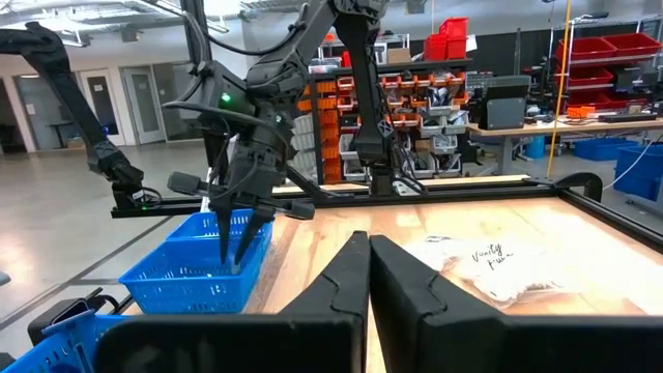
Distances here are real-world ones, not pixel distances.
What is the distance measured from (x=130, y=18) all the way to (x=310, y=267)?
17.983 ft

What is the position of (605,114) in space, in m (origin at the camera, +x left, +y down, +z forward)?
(-1.713, -0.458, 2.087)

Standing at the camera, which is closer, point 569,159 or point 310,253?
point 310,253

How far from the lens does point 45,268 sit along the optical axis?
2482mm

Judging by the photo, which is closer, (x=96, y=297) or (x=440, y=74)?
(x=96, y=297)

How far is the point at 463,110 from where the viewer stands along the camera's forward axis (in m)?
2.075

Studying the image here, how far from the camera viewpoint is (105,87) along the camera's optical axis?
4.791 m

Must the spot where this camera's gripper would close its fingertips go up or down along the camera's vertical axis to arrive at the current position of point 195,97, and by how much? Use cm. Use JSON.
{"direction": "up", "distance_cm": 12.3}

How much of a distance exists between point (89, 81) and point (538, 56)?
5808mm

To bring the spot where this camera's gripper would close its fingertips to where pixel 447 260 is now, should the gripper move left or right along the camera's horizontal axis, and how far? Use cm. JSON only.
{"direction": "right", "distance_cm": 15.6}

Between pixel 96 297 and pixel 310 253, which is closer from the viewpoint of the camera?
pixel 96 297

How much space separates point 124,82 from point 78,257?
312.2 centimetres

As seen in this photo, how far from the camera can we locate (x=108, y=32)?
4605 millimetres

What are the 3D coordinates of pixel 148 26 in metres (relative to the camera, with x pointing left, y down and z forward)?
(2.554, -2.224, 4.592)

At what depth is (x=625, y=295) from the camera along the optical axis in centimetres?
38.4

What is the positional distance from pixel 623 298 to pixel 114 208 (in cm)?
94.7

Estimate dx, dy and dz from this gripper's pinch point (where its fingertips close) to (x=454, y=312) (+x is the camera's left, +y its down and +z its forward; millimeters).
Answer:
(-10, 3, -52)

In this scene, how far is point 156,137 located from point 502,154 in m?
4.764

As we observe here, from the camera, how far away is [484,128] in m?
2.048

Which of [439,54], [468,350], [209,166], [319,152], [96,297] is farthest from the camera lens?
[319,152]

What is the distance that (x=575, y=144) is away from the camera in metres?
3.474

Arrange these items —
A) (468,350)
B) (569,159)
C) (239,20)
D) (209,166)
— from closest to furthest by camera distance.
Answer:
(468,350)
(209,166)
(569,159)
(239,20)

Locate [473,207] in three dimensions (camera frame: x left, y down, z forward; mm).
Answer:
(-284, 41, 676)

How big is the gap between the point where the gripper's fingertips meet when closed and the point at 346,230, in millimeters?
514

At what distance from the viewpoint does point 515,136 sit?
1.991 meters

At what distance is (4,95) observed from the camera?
4.854 meters

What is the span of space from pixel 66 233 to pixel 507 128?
3.787m
